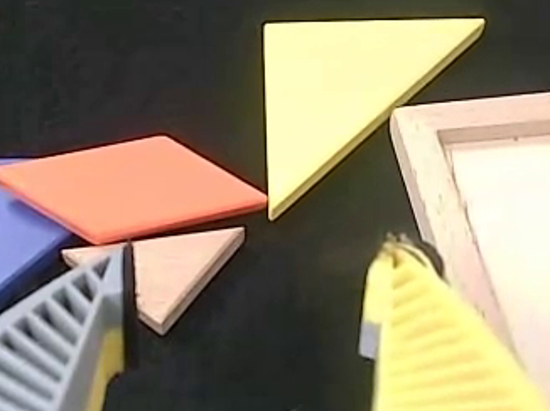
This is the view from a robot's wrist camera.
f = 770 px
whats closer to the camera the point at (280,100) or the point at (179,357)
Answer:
The point at (179,357).
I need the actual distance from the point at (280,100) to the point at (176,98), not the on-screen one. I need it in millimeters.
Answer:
33 mm.
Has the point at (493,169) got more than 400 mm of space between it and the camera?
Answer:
No.
